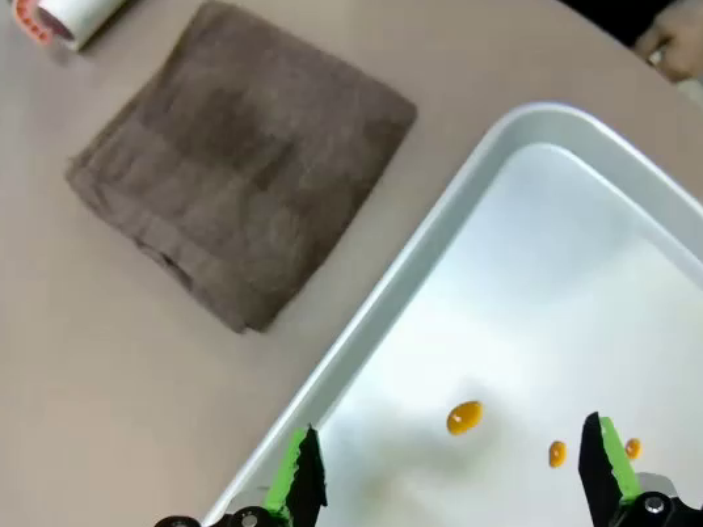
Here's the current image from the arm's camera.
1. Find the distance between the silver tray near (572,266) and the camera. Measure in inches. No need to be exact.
I'd say 10 inches.
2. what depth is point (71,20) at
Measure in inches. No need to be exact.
Approximately 10 inches.
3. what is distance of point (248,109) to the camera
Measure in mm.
I'd estimate 268 millimeters.
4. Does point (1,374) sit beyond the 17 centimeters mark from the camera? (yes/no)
yes
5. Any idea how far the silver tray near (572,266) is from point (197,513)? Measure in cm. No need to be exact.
approx 25 centimeters
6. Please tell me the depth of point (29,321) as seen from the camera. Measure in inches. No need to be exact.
It's about 10 inches away.
